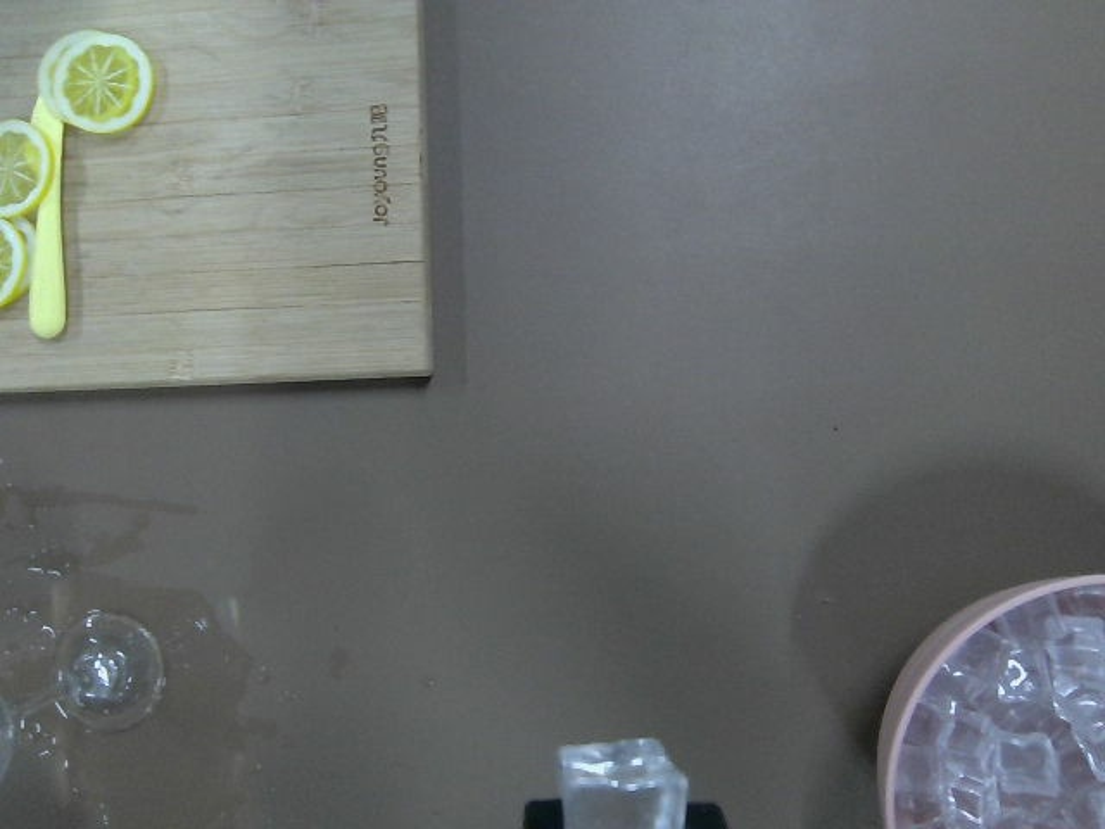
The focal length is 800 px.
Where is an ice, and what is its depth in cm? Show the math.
Location: (624, 784)
Opposite edges: (560, 783), (686, 783)
Span in the image = 686 - 560 = 126 px
Actual span ~ 2.4 cm
Distance = focal length * actual span / span in the image = 800 * 2.4 / 126 = 15.2 cm
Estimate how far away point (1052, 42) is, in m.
0.437
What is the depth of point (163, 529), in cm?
47.4
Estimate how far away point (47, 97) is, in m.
0.465
